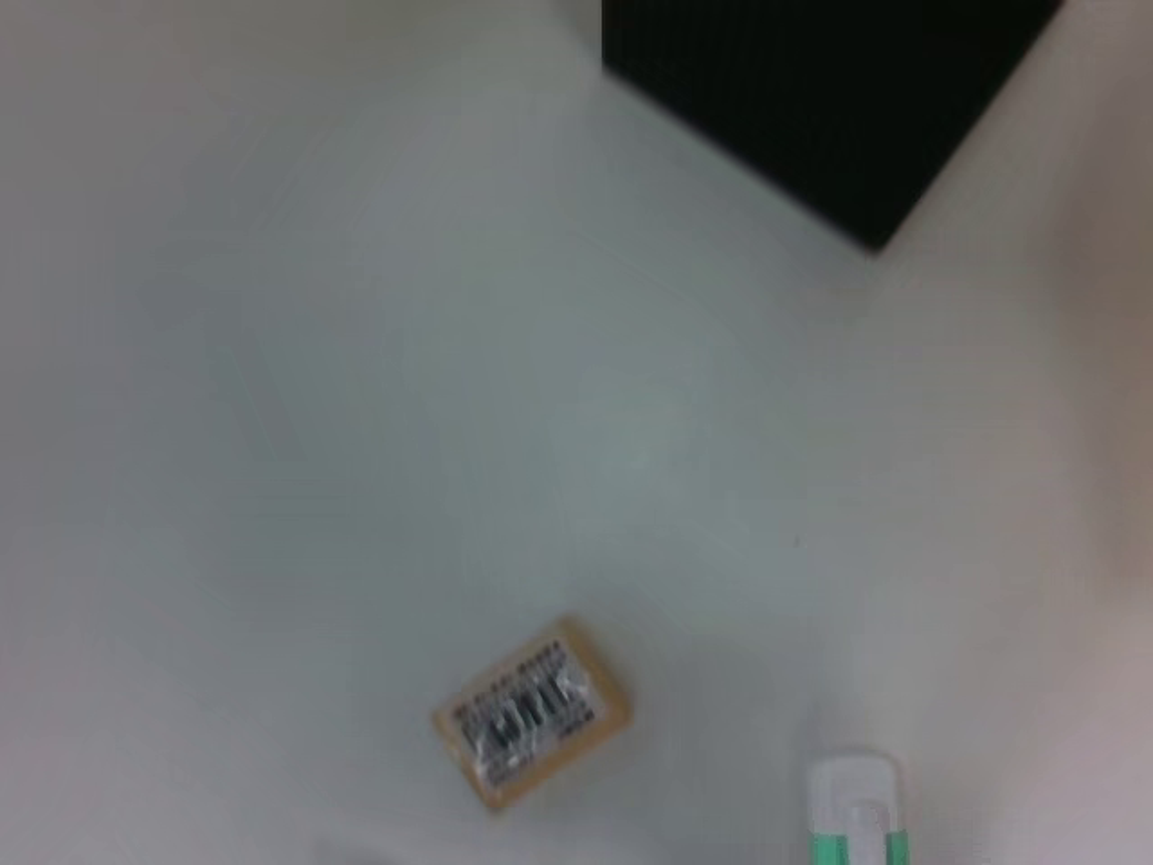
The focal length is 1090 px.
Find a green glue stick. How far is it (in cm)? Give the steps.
Location: (851, 815)
Edges: (808, 807), (899, 807)
Size in pixels = 899 - 808 = 91 px
Real size: about 1.7 cm
Distance from the camera = focal length * real size / size in pixels = 1090 * 1.7 / 91 = 20.4 cm
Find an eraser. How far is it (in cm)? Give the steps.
Location: (532, 707)
Edges: (457, 763), (607, 663)
Size in pixels = sqrt((607 - 457)^2 + (763 - 663)^2) = 180 px
Real size: about 3.3 cm
Distance from the camera = focal length * real size / size in pixels = 1090 * 3.3 / 180 = 20.0 cm
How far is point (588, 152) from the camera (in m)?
0.229
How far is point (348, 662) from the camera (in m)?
0.217
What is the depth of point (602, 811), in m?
0.212
